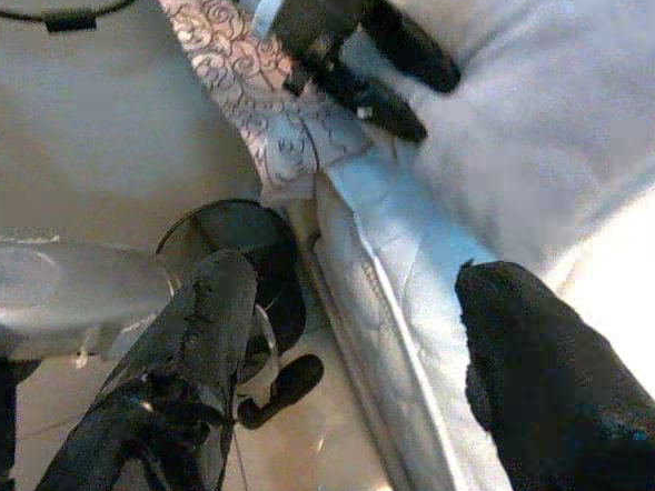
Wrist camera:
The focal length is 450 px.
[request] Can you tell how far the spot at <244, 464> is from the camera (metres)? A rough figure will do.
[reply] Around 0.81 metres
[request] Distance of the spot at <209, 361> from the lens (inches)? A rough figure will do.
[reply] Around 3 inches
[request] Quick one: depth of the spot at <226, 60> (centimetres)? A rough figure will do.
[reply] Around 34 centimetres
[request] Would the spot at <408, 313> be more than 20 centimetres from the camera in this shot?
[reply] Yep
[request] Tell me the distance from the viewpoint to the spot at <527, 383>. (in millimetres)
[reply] Around 71 millimetres
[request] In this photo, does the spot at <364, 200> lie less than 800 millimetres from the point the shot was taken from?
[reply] Yep
